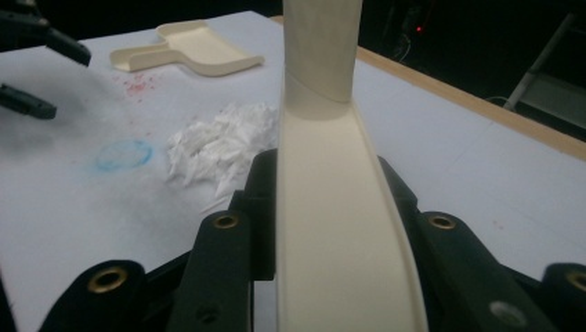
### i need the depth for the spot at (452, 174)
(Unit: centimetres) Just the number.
30.9

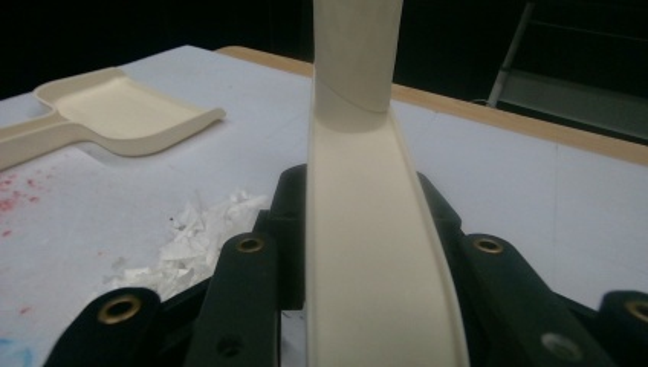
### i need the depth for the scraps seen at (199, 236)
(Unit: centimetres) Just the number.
21.0

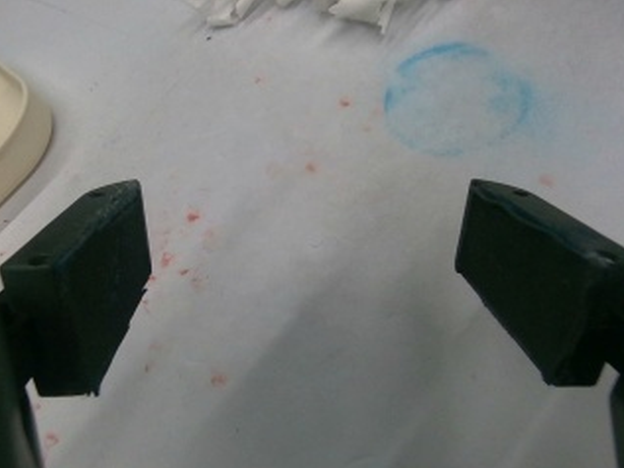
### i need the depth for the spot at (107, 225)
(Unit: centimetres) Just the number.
8.3

